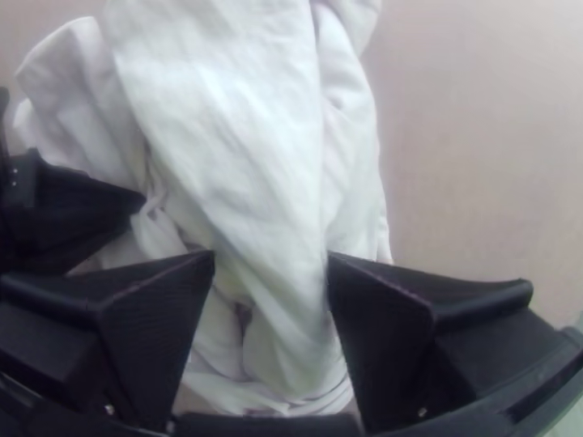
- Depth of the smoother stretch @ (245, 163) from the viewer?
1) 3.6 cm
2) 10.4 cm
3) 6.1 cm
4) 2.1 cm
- 2)
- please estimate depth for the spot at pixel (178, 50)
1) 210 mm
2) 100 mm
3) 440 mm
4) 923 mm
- 2)
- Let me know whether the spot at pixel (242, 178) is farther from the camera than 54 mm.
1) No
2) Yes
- 2)
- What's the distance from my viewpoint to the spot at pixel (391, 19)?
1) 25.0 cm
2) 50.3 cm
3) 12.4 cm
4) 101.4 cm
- 3)
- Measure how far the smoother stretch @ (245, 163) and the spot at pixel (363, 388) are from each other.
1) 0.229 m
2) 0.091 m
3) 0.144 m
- 2)
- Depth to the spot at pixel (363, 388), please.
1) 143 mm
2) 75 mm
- 2)
